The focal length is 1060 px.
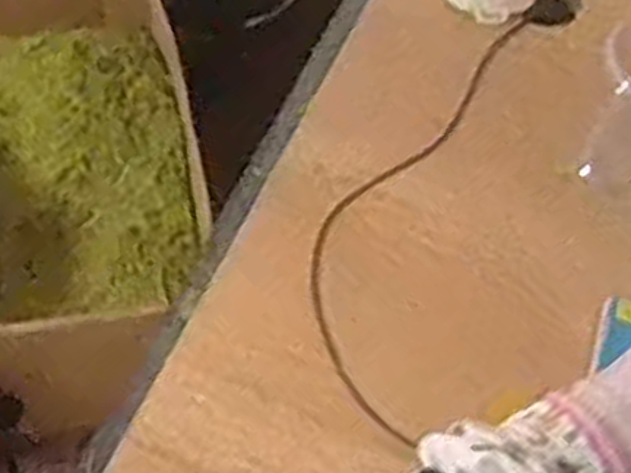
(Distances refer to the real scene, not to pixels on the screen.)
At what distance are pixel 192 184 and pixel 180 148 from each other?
0.051 meters

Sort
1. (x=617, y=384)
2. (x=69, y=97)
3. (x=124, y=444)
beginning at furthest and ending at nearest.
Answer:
(x=69, y=97) > (x=124, y=444) > (x=617, y=384)

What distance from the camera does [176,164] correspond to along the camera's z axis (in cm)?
123.2

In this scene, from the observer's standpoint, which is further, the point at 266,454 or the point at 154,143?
the point at 154,143

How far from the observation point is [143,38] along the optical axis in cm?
133.5

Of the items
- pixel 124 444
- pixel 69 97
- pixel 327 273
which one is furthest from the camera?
pixel 69 97

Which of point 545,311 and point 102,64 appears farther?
point 102,64

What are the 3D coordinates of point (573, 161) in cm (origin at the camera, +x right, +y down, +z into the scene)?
(18.2, -5.3, 76.0)

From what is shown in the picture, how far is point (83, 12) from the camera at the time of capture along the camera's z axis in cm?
138.0

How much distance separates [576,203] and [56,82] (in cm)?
70.4

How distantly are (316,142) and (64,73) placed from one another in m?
0.579

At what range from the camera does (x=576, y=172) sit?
75.8 cm

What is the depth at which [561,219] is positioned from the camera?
2.412 ft

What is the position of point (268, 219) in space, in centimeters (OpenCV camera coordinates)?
(-3.2, -1.1, 71.0)

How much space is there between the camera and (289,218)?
2.341 feet

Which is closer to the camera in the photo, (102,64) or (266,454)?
(266,454)

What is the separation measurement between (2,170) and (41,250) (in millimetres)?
117

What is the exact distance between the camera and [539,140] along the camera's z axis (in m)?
0.764

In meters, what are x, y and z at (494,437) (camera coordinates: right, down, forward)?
(0.063, 0.072, 0.381)

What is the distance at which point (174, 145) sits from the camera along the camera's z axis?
1245 millimetres

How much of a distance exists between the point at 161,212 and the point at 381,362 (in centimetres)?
58.1

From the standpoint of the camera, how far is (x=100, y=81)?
1.242m
